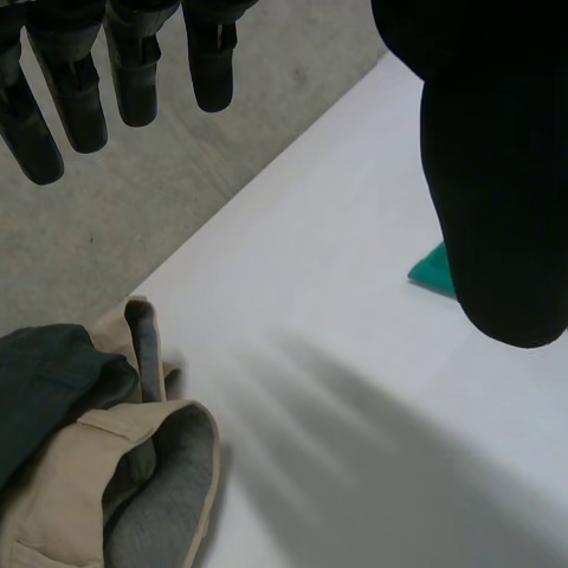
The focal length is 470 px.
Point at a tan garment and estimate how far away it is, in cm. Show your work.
Position in the image: (116, 494)
Edges: (58, 432), (209, 514)
Apparent size = √((209 − 58)² + (514 − 432)²) = 172 px
Actual size ≈ 9.6 cm
Depth = focal length × actual size / apparent size = 470 × 9.6 / 172 = 26.2 cm
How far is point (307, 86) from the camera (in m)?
0.754
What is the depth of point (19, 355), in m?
0.349
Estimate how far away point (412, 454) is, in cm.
21.5
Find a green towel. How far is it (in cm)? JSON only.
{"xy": [430, 272], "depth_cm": 29.5}
